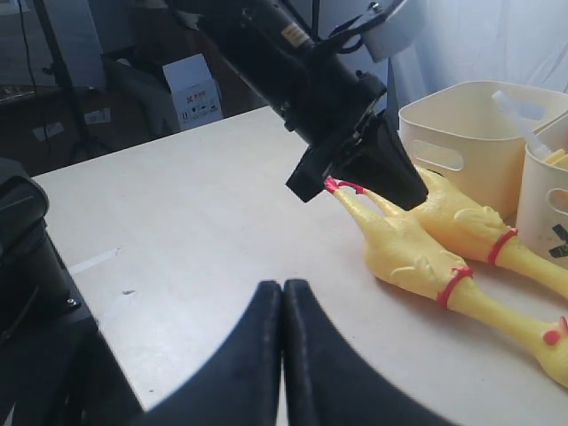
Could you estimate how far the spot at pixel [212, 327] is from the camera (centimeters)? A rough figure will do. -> 50 cm.
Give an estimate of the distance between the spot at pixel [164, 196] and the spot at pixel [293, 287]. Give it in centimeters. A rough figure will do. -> 70 cm.
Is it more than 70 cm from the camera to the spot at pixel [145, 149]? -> Yes.
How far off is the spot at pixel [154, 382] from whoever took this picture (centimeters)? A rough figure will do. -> 44 cm.
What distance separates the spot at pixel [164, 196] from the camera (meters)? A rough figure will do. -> 0.78 m.
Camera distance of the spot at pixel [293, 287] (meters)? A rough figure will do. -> 0.11 m.
